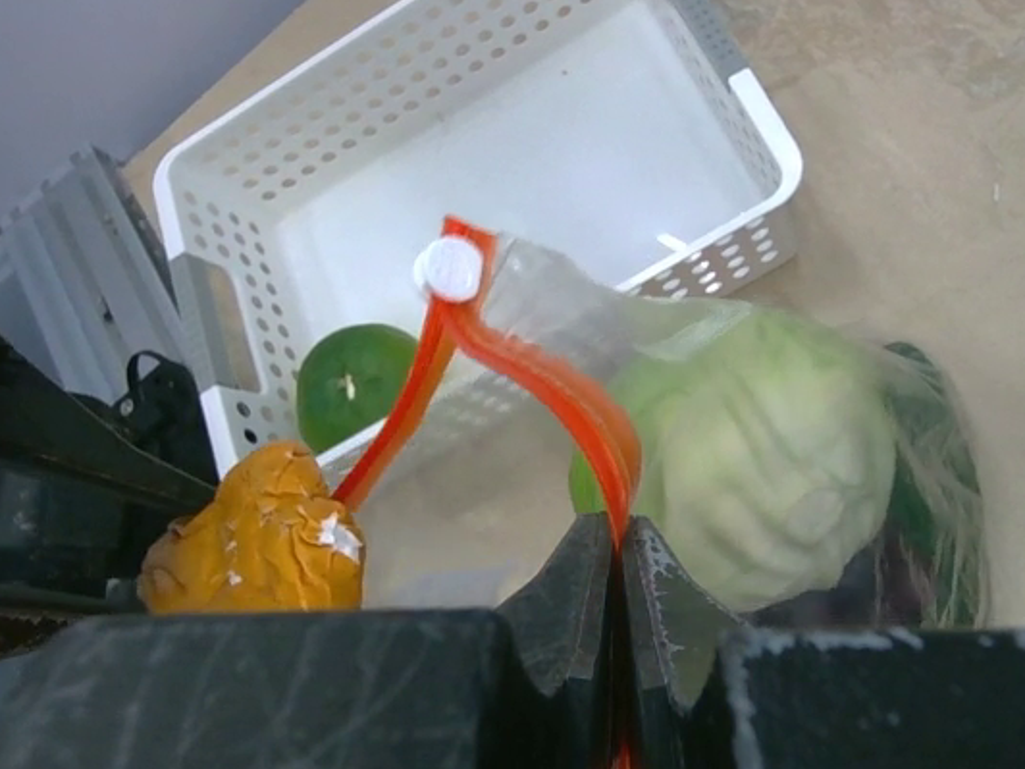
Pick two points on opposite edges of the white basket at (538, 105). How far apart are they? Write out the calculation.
True size ≈ 30.2 cm
Edge pixels: (189, 364), (732, 44)
Size in pixels = √((732 - 189)² + (364 - 44)²) = 630 px
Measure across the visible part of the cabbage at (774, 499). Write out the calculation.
True size ≈ 7.5 cm
Edge pixels: (725, 330), (801, 591)
Size in pixels = √((801 - 725)² + (591 - 330)²) = 272 px
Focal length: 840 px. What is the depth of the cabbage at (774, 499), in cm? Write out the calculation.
Distance = focal length · true size / size in pixels = 840 · 7.5 / 272 = 23.2 cm
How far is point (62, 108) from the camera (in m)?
0.564
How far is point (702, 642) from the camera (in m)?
0.085
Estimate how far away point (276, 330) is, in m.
0.469
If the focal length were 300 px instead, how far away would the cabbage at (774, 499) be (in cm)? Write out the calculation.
Distance = focal length · true size / size in pixels = 300 · 7.5 / 272 = 8.3 cm
